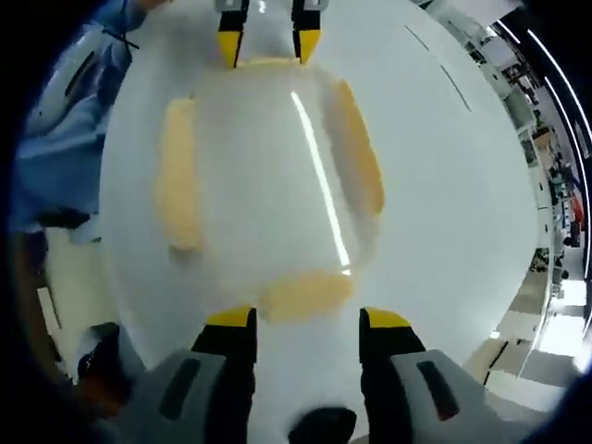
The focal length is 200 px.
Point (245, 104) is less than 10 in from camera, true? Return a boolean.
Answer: True
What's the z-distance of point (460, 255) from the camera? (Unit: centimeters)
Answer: 18.2 cm
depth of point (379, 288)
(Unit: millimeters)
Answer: 152 mm
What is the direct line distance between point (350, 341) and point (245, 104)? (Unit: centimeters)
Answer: 22.3 cm
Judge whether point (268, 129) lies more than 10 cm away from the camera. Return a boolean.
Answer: True
